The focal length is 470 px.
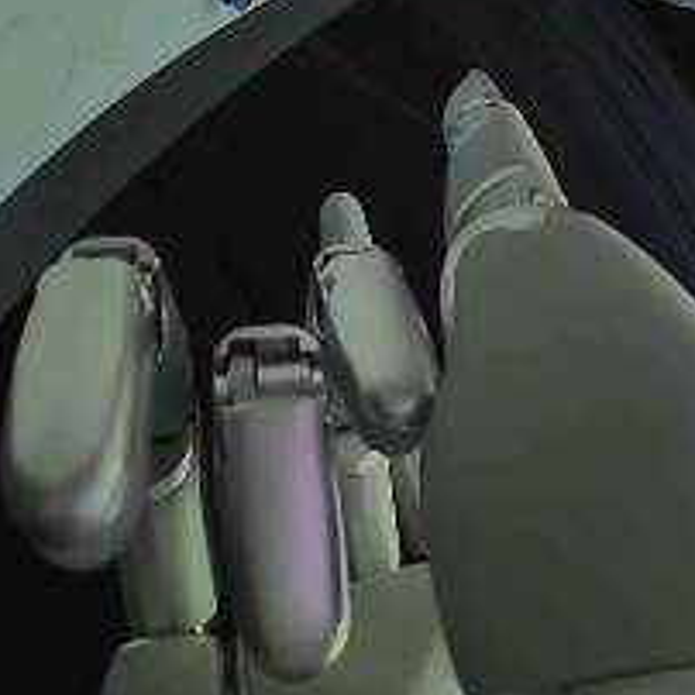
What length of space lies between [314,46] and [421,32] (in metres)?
0.323

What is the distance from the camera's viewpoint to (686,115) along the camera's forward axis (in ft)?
6.414

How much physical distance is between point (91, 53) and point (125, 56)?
30mm

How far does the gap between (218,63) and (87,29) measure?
172 mm

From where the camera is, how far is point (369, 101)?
31.56 inches

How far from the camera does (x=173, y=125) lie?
357 millimetres

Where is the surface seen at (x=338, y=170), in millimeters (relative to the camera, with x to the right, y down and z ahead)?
(-19, -224, 725)

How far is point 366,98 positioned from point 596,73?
1.189 meters

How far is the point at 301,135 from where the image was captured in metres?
0.704

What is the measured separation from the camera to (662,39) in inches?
85.40

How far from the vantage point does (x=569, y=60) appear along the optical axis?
1.341 m

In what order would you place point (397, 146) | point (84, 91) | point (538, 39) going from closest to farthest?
point (84, 91) < point (397, 146) < point (538, 39)

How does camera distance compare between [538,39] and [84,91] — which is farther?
[538,39]

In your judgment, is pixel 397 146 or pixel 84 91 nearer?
pixel 84 91

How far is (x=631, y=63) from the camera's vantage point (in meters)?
1.717

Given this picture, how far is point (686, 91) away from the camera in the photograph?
7.082ft

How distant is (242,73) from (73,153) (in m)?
0.193

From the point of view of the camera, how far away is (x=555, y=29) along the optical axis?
1.378 m

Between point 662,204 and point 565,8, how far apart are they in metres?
0.766

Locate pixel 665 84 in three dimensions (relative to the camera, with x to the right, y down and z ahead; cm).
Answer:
(168.3, -115.2, 192.9)

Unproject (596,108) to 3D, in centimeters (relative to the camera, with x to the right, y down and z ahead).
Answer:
(82.6, -65.6, 132.5)

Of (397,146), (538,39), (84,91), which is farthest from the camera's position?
(538,39)

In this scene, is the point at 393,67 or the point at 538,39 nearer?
the point at 393,67
